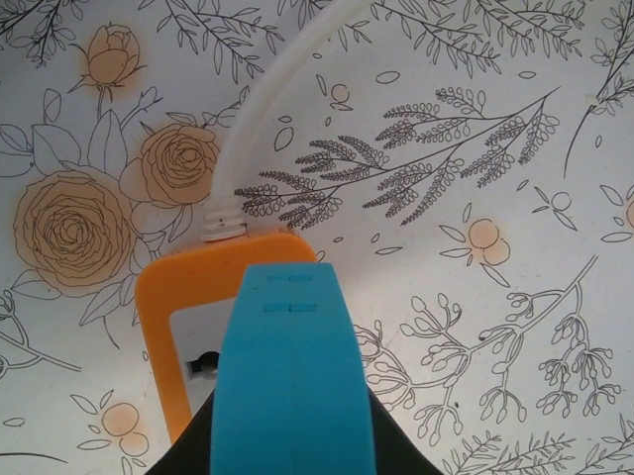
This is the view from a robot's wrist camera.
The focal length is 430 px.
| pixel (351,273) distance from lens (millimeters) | 145 |
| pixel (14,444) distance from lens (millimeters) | 136 |
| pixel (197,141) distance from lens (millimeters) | 135 |
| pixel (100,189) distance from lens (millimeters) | 133 |
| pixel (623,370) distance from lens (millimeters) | 161 |
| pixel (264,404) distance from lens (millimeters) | 60 |
